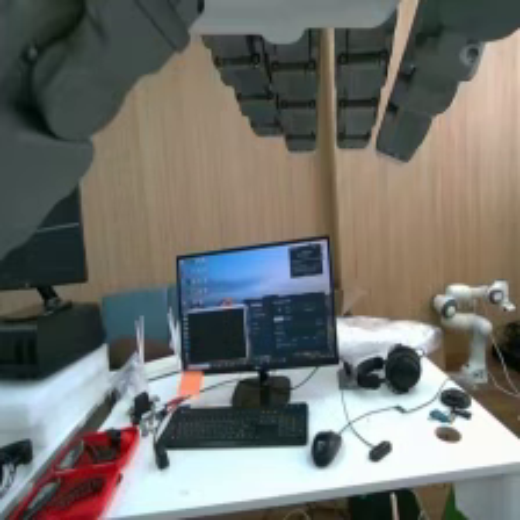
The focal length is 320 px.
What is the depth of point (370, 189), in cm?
254.1
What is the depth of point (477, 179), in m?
2.615
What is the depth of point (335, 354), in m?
1.040
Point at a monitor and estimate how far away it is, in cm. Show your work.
Pixel: (272, 307)
Opposite edges: (179, 310), (332, 300)
Size in pixels = sqrt((332 - 179)^2 + (310 - 300)^2) = 153 px
True size ≈ 53.1 cm
Distance = focal length * true size / size in pixels = 320 * 53.1 / 153 = 111.1 cm
